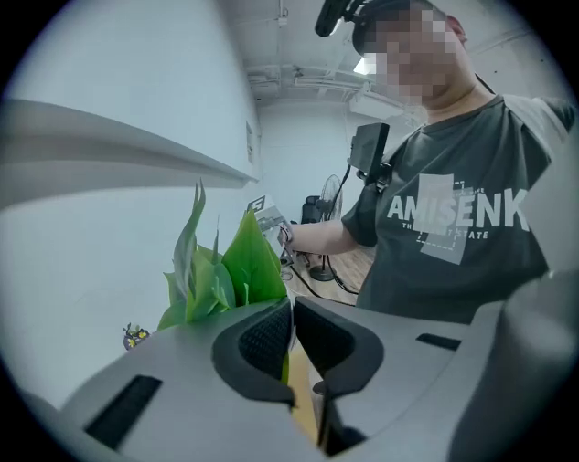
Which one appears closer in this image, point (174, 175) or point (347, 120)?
point (174, 175)

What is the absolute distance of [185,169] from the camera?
68.3 cm

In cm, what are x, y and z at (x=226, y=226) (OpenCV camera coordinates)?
(-63.6, -4.3, 131.5)

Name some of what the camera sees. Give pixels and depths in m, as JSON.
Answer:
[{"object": "plant", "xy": [252, 261], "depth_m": 0.104}]

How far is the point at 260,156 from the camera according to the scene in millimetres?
2465

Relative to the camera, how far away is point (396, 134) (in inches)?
87.52

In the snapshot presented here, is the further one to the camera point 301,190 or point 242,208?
point 301,190

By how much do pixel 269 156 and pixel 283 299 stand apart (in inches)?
111.81

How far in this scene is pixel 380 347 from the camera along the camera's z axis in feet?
0.129

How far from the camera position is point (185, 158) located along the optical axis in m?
0.624

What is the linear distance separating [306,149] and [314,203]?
107.4cm

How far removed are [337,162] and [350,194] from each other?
69.0 centimetres

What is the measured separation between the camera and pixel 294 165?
2.516 m

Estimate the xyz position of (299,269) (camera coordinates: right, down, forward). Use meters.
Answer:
(0.172, 0.668, 2.297)

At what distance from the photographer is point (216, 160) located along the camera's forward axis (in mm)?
794

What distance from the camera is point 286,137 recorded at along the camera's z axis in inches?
93.50

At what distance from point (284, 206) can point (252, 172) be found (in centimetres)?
96.8

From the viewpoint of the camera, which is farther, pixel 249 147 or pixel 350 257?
pixel 350 257
